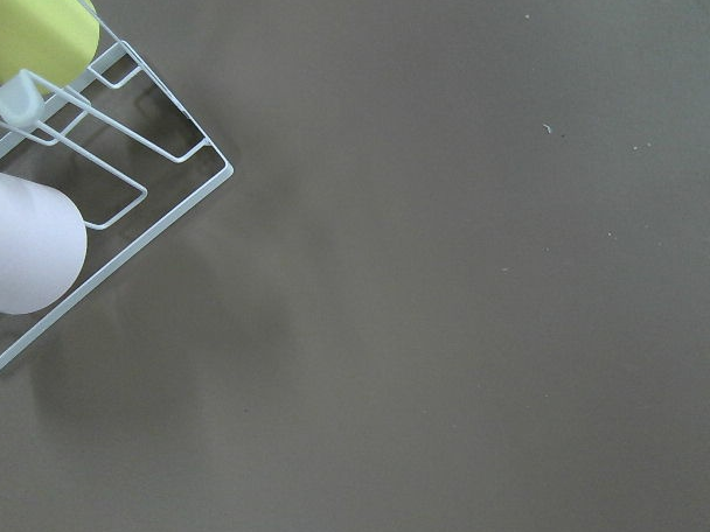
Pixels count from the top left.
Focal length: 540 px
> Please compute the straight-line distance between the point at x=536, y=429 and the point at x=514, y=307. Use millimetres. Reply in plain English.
The real-world distance between the point at x=536, y=429 and the point at x=514, y=307 is approximately 83 millimetres.
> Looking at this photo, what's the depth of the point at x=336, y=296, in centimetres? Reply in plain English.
From where the picture was taken, the point at x=336, y=296 is about 39 centimetres away.
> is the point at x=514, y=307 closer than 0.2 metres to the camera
no
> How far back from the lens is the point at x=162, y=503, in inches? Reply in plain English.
Relative to the camera, the point at x=162, y=503 sits at a depth of 15 inches.
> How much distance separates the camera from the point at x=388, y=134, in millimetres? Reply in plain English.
From where the picture was taken, the point at x=388, y=134 is about 401 millimetres away.
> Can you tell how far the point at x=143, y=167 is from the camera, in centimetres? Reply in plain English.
Measured from the camera, the point at x=143, y=167 is 41 centimetres away.
